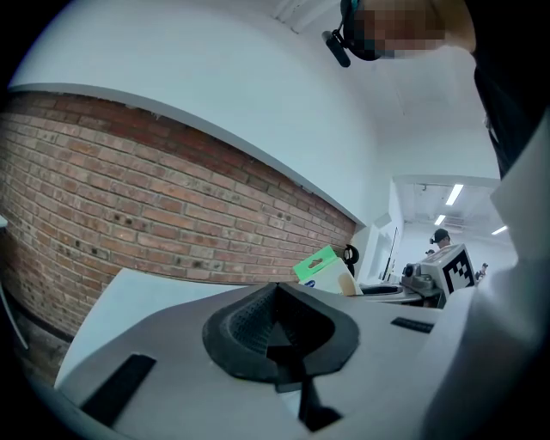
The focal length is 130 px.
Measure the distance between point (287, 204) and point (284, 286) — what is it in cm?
70.7

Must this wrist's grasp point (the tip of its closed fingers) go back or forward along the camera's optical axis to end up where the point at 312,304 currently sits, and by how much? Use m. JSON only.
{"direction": "back", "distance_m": 0.040}

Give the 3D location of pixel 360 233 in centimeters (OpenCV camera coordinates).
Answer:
(97.7, 16.4, 133.4)

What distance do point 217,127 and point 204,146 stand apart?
0.439 ft

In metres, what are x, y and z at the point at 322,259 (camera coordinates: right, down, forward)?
(0.071, 0.060, 0.184)

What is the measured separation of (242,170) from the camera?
61.2 centimetres

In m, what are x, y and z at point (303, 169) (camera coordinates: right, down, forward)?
(0.150, -0.263, 0.656)

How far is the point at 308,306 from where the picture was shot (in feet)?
0.230

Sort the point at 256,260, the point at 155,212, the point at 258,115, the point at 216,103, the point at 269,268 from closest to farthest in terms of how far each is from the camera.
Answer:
1. the point at 216,103
2. the point at 155,212
3. the point at 258,115
4. the point at 256,260
5. the point at 269,268

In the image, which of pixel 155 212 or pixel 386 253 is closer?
pixel 155 212

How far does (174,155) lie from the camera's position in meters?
0.433

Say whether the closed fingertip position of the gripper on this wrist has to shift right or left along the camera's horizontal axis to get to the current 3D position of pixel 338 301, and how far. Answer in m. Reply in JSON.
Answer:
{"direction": "right", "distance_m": 0.032}

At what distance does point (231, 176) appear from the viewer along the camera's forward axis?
1.921 ft

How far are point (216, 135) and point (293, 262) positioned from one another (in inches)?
34.12

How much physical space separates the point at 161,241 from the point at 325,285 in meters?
0.615

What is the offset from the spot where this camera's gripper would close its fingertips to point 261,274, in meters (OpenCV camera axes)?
(-0.091, 0.281, 0.632)

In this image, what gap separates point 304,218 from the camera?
89.4 centimetres

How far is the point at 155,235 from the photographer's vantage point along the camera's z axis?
0.425 meters

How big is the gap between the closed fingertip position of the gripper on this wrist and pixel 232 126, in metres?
0.550

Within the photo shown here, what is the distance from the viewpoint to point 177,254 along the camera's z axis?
482 millimetres

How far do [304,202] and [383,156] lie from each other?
1484 millimetres

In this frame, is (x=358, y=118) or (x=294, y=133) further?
(x=358, y=118)

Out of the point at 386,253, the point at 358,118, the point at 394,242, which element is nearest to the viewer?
the point at 358,118

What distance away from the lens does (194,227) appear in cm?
51.8

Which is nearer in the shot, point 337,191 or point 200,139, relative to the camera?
point 200,139

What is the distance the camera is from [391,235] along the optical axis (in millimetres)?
2293

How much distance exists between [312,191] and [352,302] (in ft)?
2.697
